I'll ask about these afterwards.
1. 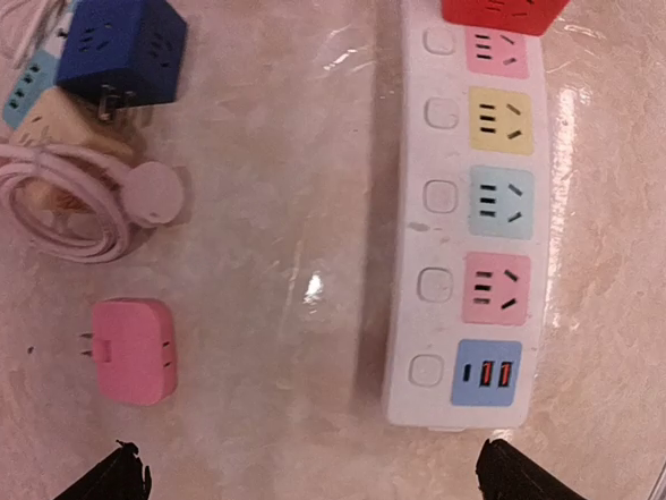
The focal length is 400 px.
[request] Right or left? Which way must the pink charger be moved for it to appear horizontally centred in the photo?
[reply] right
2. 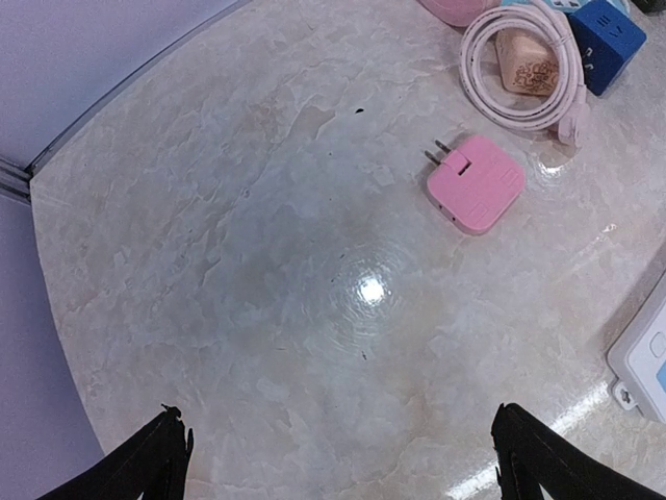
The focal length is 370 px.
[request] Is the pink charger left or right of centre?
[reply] right
